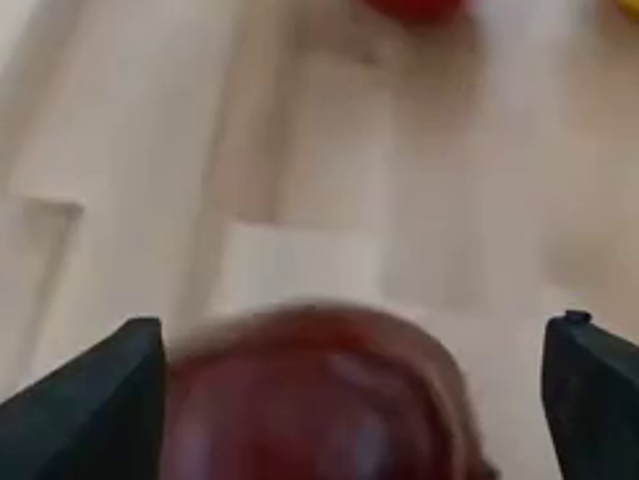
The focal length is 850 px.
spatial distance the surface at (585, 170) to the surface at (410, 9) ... 0.079 m
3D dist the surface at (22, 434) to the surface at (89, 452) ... 0.006 m
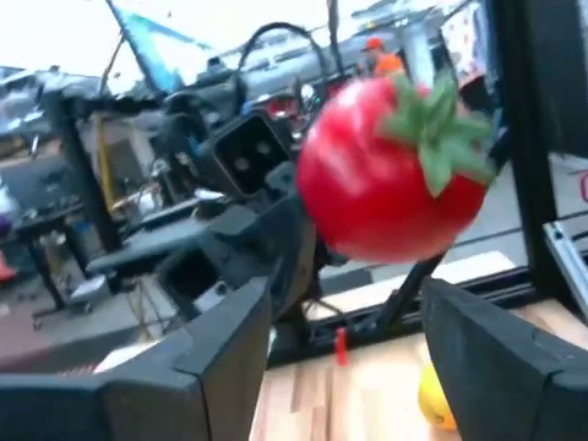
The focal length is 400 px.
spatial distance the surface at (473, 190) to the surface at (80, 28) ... 4.736 m
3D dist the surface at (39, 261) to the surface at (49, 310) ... 0.633 m
